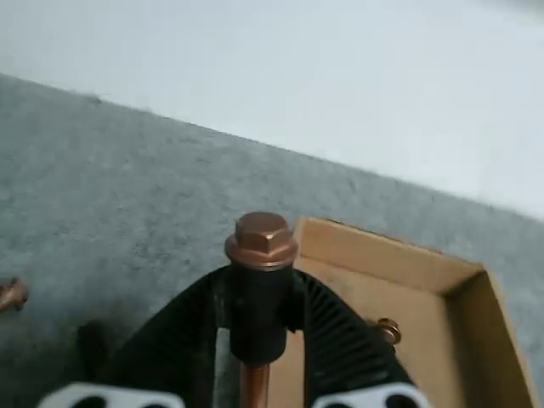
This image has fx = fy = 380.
Prompt: Tell me if the spot at pixel (148, 283) is beyond 0.1 m from the camera.
Response: Yep.

Prompt: Based on this photo, what's the distance between the spot at pixel (266, 315) and the spot at pixel (148, 283) in m?
Response: 0.178

Prompt: Seen from the camera, which is farther off, the spot at pixel (241, 13) or the spot at pixel (86, 294)?
Response: spot at pixel (241, 13)

Prompt: Is the spot at pixel (266, 315) nearer the camera than the spot at pixel (227, 355), or is it the reverse?
Response: spot at pixel (266, 315)

Prompt: The spot at pixel (291, 158) further away than the spot at pixel (17, 356)?
Response: Yep.

